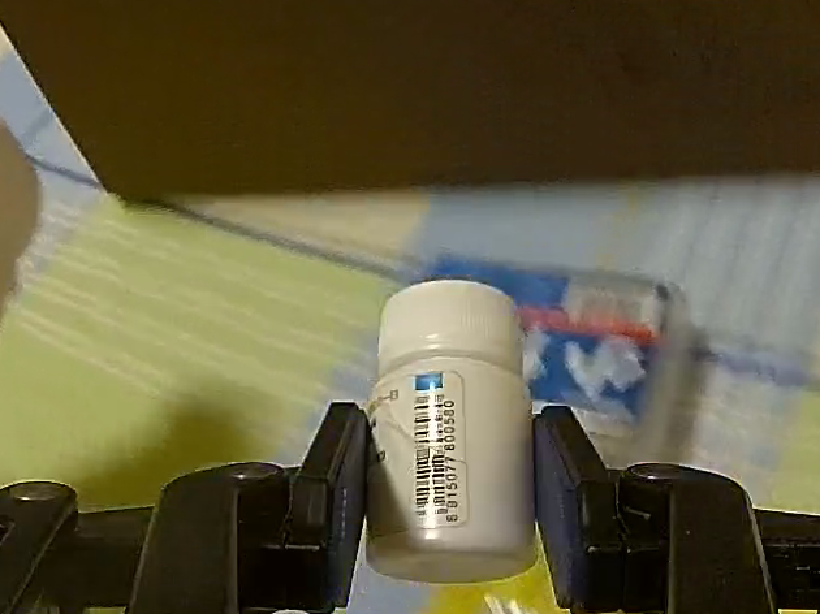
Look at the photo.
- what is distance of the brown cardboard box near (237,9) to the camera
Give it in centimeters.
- Around 30.3 cm.
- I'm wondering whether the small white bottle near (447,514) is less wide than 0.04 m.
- Yes.
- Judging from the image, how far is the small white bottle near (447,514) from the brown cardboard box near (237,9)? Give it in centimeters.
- Around 21.9 cm.
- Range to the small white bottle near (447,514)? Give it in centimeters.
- Around 12.1 cm.
